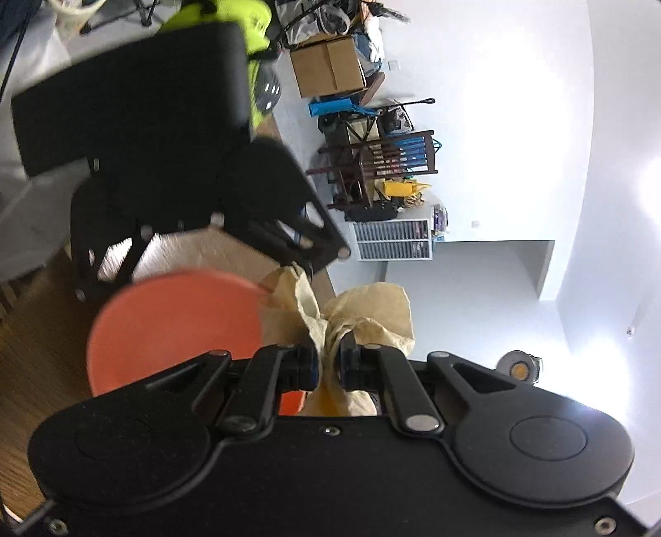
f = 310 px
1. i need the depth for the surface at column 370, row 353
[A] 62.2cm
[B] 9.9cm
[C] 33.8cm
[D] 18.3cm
[B] 9.9cm
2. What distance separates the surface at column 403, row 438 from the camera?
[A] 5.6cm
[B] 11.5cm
[A] 5.6cm
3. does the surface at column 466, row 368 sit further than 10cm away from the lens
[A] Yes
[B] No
[B] No
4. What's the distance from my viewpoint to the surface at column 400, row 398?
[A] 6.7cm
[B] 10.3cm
[A] 6.7cm
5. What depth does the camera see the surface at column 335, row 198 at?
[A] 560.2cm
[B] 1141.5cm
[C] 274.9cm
[C] 274.9cm
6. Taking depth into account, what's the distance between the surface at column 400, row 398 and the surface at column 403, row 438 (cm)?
1.3cm
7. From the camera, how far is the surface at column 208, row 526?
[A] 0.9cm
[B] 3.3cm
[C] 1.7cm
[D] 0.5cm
[B] 3.3cm
